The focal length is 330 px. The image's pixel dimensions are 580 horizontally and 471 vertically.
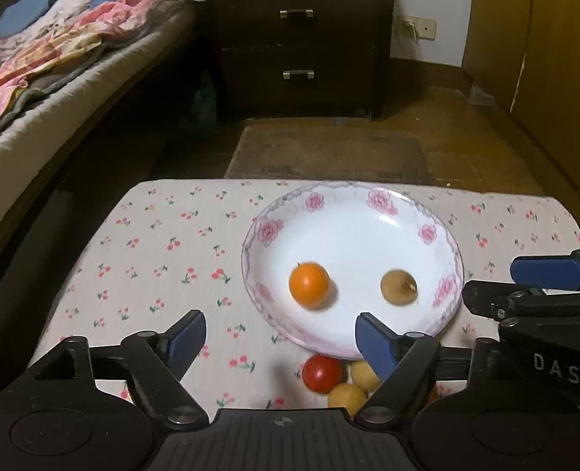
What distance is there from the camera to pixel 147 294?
0.28 metres

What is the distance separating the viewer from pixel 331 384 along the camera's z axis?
0.20 meters

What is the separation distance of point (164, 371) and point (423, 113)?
4.034 ft

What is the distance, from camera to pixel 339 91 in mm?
958

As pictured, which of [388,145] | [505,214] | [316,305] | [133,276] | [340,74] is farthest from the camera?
[340,74]

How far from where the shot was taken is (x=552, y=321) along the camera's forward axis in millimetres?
83

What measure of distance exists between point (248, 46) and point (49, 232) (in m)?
0.80

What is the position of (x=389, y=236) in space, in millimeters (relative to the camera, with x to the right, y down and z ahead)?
(95, 1, 306)

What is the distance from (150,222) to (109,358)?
0.922ft

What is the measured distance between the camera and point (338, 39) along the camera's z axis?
32.50 inches

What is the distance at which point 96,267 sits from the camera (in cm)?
29.4

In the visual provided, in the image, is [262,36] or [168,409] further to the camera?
[262,36]

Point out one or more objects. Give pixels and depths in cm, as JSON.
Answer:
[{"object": "brown longan-like fruit", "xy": [399, 287], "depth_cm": 24.4}, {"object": "floral plate", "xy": [446, 249], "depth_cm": 26.7}, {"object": "cherry-print cloth", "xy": [161, 254], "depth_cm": 30.9}, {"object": "orange fruit", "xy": [309, 285], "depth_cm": 24.5}, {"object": "red tomato", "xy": [322, 373], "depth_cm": 20.4}]

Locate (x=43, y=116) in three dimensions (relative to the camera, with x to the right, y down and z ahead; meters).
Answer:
(-0.276, -0.136, 0.273)

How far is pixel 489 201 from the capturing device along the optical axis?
33.0cm

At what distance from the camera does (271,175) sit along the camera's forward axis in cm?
41.2

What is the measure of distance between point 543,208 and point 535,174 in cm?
68.1

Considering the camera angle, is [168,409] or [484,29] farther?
[484,29]
